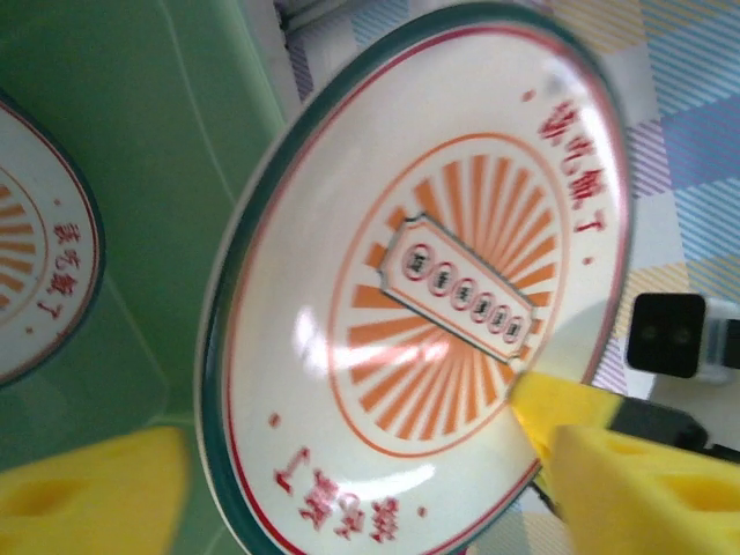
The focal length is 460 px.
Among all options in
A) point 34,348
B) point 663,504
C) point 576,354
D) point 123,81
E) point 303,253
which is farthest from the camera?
point 123,81

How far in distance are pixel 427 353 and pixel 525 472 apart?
8.5 cm

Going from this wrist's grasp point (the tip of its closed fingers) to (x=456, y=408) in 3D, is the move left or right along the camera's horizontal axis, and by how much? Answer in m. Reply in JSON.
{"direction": "right", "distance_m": 0.033}

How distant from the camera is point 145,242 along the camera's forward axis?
325 millimetres

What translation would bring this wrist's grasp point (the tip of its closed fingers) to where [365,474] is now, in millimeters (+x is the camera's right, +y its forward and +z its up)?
(0, 49, -26)

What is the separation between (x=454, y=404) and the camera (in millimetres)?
162

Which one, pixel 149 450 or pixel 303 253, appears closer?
pixel 149 450

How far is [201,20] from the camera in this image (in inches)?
9.62

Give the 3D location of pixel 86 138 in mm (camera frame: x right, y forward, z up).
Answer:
(-187, 303, 95)

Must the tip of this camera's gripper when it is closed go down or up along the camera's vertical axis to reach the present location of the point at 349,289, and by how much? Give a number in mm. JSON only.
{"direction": "up", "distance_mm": 32}

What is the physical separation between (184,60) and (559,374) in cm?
25.7

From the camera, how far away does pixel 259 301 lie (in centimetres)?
10.0

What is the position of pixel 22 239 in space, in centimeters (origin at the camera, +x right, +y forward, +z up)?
(-19.7, 26.0, 2.3)

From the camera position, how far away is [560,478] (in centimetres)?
9.0

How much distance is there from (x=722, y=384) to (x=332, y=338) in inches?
7.59

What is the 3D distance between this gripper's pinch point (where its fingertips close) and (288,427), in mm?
31

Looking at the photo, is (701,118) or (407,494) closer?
(407,494)

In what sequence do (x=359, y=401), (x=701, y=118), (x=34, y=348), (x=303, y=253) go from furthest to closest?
(x=701, y=118), (x=34, y=348), (x=359, y=401), (x=303, y=253)

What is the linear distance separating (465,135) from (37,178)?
10.46 inches

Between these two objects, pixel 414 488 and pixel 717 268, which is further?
pixel 717 268

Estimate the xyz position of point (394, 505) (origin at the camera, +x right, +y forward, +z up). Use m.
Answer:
(0.011, 0.151, -0.076)

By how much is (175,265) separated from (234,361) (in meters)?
0.25

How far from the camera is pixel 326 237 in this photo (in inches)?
4.27

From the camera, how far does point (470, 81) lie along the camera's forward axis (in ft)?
0.39

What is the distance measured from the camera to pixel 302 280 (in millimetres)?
108

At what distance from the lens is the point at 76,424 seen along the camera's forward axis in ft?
1.03

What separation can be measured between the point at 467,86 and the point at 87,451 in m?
0.12
